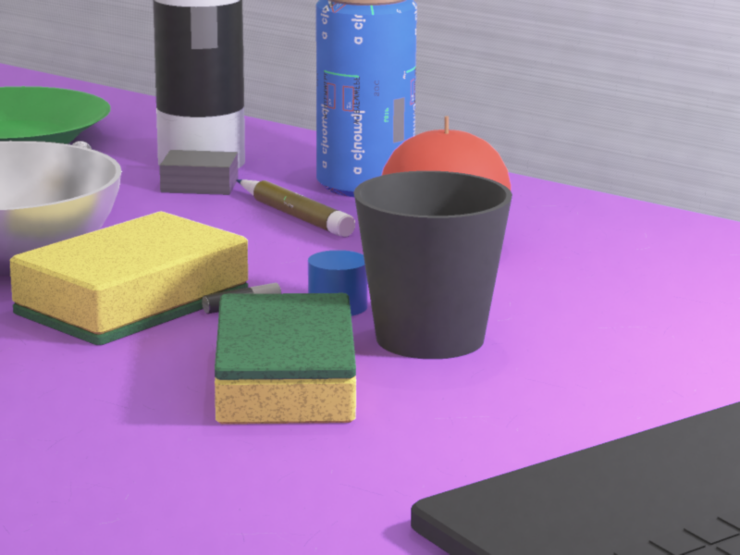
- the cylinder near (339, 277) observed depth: 104.2 centimetres.
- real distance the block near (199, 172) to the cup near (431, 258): 32.7 centimetres.
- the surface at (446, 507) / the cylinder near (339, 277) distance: 25.8 centimetres.
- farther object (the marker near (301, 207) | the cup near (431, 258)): The marker.
